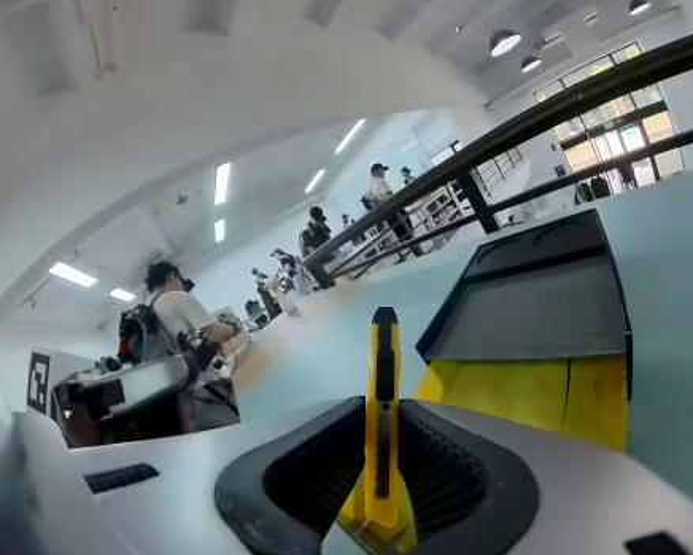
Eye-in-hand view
Any box in view? True or false?

true

How far do you reckon the spot at pixel column 569, row 100 is from the spot at pixel column 523, row 89, in millimeters?

6196 mm

Quick check: how far is the spot at pixel column 480, row 447 from the knife at column 382, row 403, in millimeters?

50 mm

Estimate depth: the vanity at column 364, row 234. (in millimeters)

not in this picture

